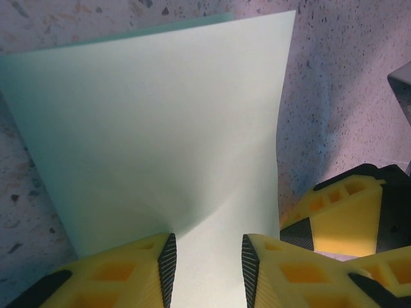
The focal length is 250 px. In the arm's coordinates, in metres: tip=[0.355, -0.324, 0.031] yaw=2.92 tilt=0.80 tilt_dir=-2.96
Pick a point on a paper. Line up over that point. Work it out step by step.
Paper: pixel (167, 115)
Going straight down, the gripper lands at: (183, 230)
Offset right in the picture ≈ -0.009 m
Offset up in the picture ≈ 0.048 m
Picture right, in the arm's axes = (cos(yaw), sin(yaw)) = (cos(2.92), sin(2.92)) = (-0.976, 0.220)
Picture up, in the arm's axes = (-sin(yaw), cos(yaw)) = (-0.220, -0.976)
Move = offset right · picture right + offset up · picture up = -0.009 · (-0.976, 0.220) + 0.048 · (-0.220, -0.976) = (-0.002, -0.049) m
Target = tip + move = (0.355, -0.324) + (-0.002, -0.049) = (0.353, -0.373) m
Length of the move = √((-0.002)² + (-0.049)²) = 0.049 m
Lined up to begin with (within 0.02 m)? 0.049 ≥ 0.02, so no
